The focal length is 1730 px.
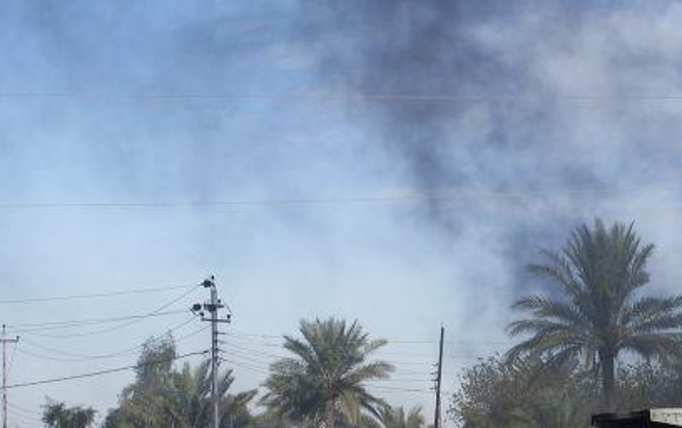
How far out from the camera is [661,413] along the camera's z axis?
1669 inches

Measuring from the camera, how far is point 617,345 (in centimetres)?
6087

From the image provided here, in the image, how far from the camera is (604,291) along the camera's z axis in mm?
60739

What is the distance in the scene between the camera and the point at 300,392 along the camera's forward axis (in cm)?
7568

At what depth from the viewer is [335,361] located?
74.5m

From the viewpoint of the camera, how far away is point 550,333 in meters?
61.6
